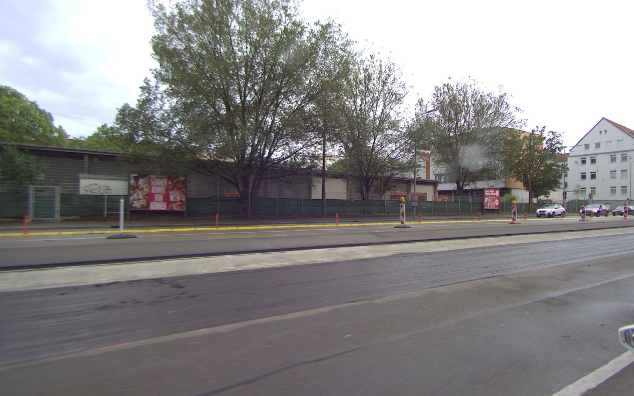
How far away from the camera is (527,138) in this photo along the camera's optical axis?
49.5 m

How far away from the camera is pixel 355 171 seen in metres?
35.6

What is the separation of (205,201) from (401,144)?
18844 mm

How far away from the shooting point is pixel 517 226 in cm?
1714

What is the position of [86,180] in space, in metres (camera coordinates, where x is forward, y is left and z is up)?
(21.76, 15.59, 1.27)

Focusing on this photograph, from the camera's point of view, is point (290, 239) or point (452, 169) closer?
point (290, 239)

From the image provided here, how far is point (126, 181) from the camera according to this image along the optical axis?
2256 cm

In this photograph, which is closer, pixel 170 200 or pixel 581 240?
pixel 581 240

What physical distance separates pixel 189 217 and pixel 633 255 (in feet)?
77.6

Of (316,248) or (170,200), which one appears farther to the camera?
(170,200)

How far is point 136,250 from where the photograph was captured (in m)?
8.11

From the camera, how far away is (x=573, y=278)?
6560 millimetres

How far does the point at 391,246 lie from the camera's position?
1046cm

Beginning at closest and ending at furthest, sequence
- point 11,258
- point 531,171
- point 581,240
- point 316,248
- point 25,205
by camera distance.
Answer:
point 11,258 → point 316,248 → point 581,240 → point 25,205 → point 531,171

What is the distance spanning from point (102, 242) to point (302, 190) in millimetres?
33226

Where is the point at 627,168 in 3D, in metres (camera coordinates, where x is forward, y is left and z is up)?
(76.70, -72.59, 7.21)

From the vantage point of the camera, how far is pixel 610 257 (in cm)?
884

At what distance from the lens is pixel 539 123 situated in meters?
50.0

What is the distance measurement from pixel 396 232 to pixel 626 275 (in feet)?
23.6

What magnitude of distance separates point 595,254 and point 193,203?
23559 millimetres

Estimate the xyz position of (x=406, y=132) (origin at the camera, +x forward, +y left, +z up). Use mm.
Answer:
(29384, -7852, 5870)

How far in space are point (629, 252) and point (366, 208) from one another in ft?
80.6

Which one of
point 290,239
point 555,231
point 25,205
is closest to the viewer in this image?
point 290,239
